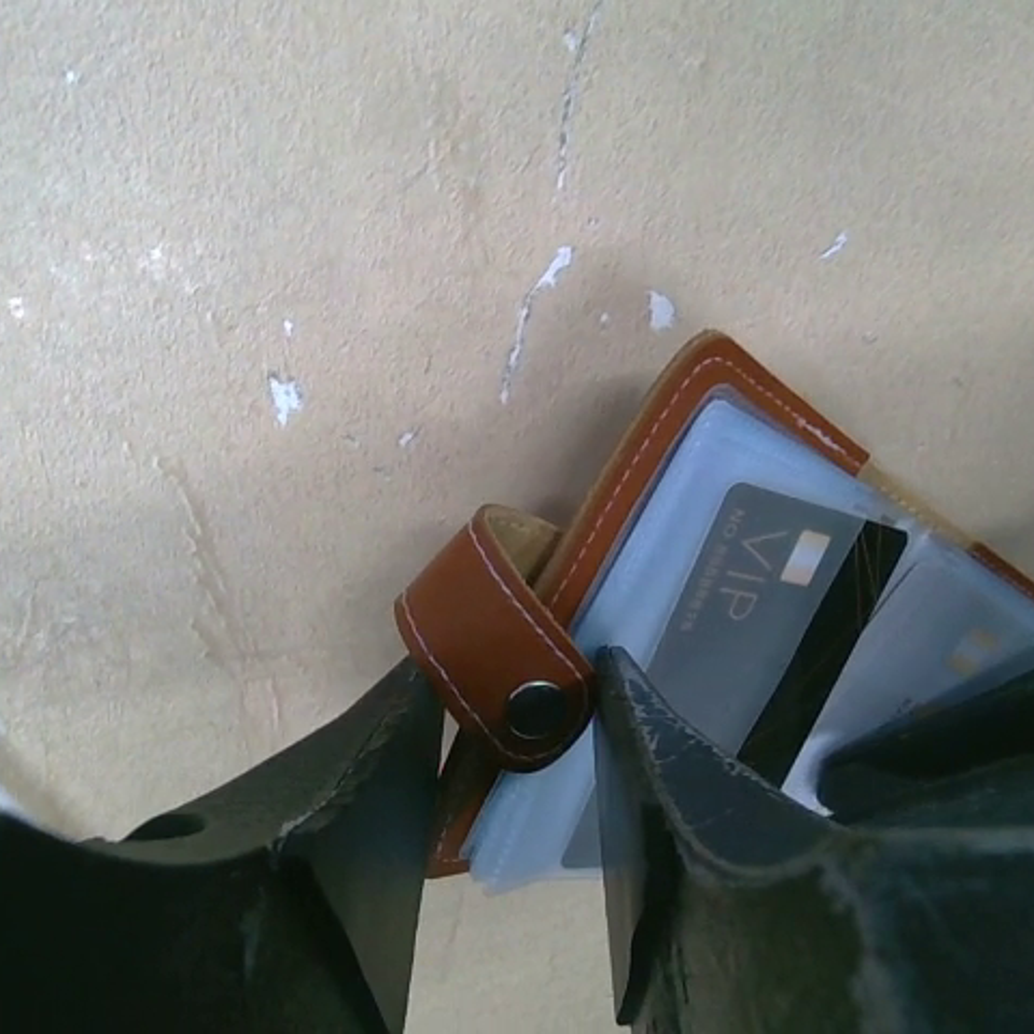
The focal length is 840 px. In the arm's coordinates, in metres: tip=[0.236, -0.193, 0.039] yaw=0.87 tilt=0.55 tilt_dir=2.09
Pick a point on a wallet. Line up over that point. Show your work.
Wallet: pixel (483, 619)
Spot straight below the gripper: (518, 665)
Gap right in the image: about -0.008 m
Gap up in the image: about 0.017 m
Image right, in the arm's axes = (cos(yaw), sin(yaw)) = (cos(0.87), sin(0.87)) = (0.645, 0.764)
Image up, in the arm's axes = (-sin(yaw), cos(yaw)) = (-0.764, 0.645)
Move = gap right * image right + gap up * image up = -0.008 * (0.645, 0.764) + 0.017 * (-0.764, 0.645) = (-0.018, 0.005) m
New position = tip + move = (0.236, -0.193) + (-0.018, 0.005) = (0.218, -0.188) m
Length of the move = sqrt((-0.018)^2 + 0.005^2) = 0.019 m
Lined up already (within 0.02 m)? 0.019 < 0.02, so yes
